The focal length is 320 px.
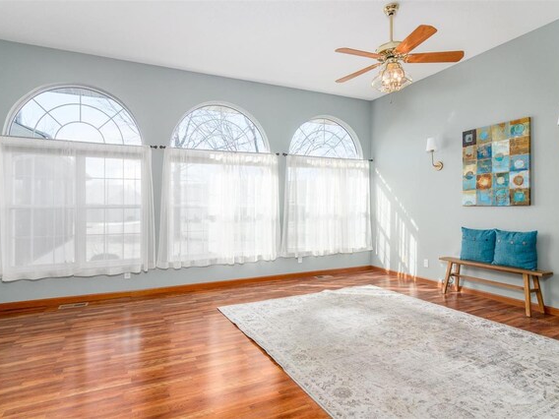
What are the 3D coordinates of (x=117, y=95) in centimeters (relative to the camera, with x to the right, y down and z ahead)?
(-224, -157, 428)

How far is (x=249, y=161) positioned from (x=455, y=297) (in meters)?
3.51

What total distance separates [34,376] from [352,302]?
3240 mm

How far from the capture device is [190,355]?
102 inches

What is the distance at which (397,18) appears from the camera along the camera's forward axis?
339 cm

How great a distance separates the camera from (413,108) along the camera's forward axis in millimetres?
5358

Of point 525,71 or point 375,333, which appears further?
point 525,71

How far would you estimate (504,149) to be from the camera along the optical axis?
13.4ft

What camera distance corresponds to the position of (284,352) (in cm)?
263

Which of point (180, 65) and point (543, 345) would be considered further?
point (180, 65)

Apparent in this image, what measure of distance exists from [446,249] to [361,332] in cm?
255

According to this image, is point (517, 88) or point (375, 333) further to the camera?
point (517, 88)

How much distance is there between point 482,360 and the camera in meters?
2.50

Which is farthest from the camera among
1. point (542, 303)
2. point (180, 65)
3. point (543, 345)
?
point (180, 65)

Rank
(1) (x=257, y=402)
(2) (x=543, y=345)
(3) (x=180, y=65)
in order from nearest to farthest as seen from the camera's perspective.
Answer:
(1) (x=257, y=402), (2) (x=543, y=345), (3) (x=180, y=65)

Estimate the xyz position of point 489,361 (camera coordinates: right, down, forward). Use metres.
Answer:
(1.62, 1.18, 2.49)

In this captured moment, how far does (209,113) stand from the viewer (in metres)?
4.96

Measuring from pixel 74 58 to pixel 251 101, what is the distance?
2.49m

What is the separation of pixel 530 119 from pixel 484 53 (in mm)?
1153

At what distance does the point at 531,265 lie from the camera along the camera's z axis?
3620mm

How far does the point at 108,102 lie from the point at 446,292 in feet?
17.8

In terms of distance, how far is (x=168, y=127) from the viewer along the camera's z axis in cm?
455

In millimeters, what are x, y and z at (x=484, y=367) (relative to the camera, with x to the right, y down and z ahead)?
(1524, 1177, 2397)
